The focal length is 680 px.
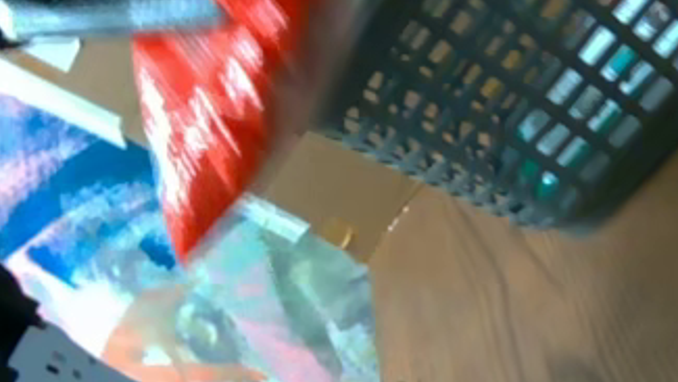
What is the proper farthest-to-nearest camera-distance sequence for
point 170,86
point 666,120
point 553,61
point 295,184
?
1. point 295,184
2. point 666,120
3. point 553,61
4. point 170,86

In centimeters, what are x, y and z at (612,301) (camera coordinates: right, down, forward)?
(21.3, 8.5, 49.8)

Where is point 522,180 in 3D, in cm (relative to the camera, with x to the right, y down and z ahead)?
(14.6, -0.9, 52.7)

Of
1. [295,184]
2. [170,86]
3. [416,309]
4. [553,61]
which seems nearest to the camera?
[170,86]

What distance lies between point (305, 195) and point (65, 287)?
1.289ft

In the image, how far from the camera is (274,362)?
1143 millimetres

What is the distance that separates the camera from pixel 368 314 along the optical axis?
111.4 centimetres

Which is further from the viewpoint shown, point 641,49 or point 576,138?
point 576,138

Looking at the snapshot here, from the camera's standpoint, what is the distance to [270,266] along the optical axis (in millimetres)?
1074

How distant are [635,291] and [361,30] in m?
0.273

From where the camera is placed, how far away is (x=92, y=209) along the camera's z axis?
1.028 meters

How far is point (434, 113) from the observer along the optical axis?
492 mm

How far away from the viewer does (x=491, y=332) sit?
630 mm

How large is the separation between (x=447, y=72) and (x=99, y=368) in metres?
0.303

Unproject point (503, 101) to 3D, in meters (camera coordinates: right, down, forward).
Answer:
(0.120, -0.065, 0.487)

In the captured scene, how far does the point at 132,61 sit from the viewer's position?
0.923 m

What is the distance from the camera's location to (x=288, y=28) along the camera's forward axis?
176 millimetres

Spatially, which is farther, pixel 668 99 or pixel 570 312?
pixel 570 312

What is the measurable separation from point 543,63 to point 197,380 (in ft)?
2.895

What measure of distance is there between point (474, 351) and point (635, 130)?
0.862 feet

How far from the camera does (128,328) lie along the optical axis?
3.650 feet

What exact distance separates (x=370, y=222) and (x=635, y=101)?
0.579m

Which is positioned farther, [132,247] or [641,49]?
[132,247]
